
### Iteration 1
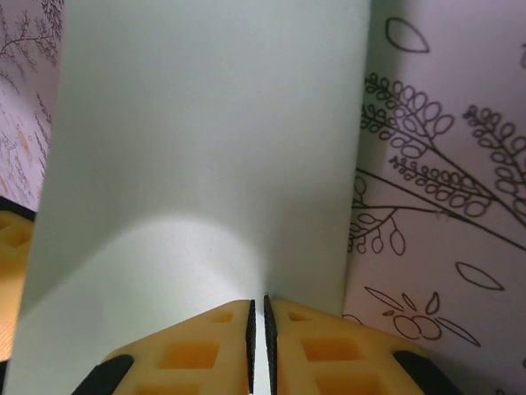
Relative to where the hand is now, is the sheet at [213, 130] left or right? Left.

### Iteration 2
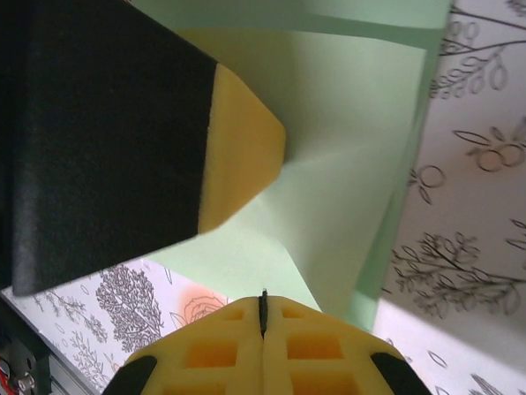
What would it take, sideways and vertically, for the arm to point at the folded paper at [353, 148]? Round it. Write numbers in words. Three centimetres to the right, then four centimetres up.
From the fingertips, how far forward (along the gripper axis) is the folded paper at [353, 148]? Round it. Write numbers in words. Two centimetres.

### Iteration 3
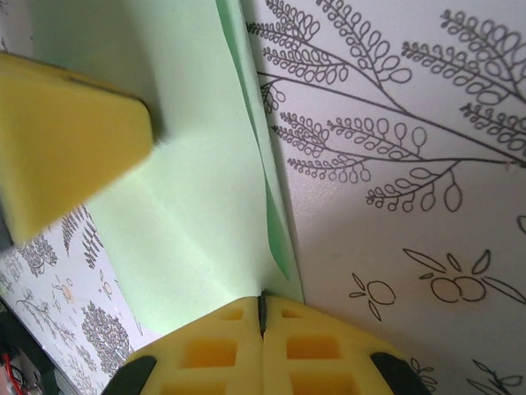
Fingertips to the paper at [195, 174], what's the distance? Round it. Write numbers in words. Four centimetres.

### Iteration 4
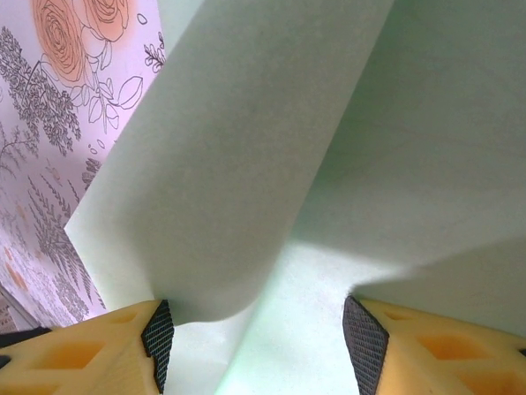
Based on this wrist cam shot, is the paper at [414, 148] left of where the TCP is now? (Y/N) N.

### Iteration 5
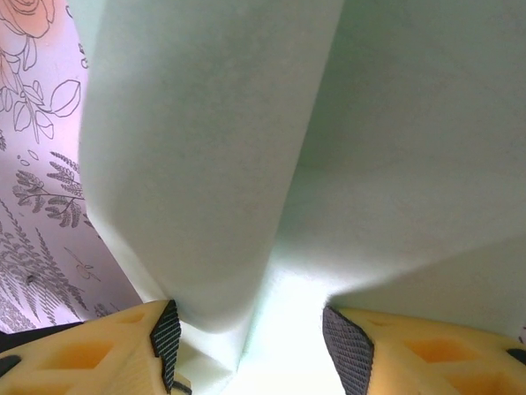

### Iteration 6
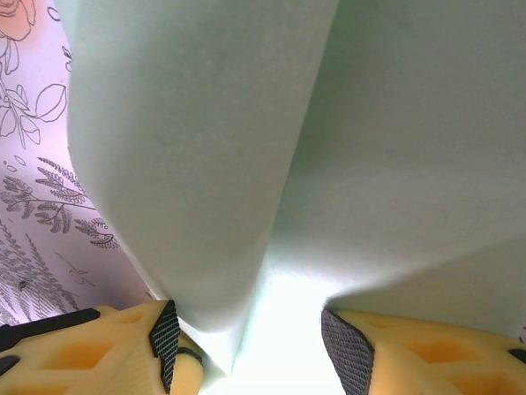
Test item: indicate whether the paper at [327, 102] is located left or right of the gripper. Right.
